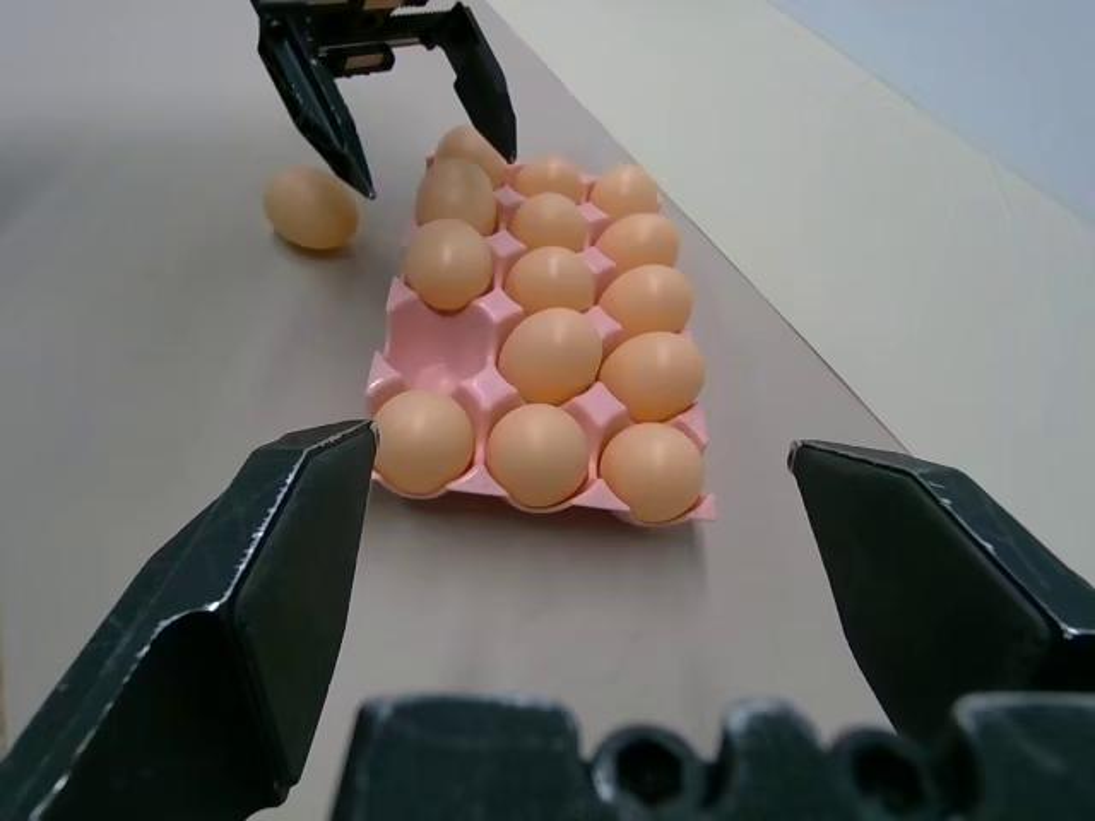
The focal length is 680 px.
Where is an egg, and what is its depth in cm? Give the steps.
Pixel: (656, 372)
Endpoints: (621, 403), (694, 343)
Span in the image = sqrt((694 - 621)**2 + (403 - 343)**2) = 94 px
True span ~ 4.0 cm
Distance = focal length * true span / span in the image = 680 * 4.0 / 94 = 28.9 cm
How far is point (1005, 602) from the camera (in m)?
0.061
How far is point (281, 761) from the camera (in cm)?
6.5
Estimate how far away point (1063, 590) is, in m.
0.060
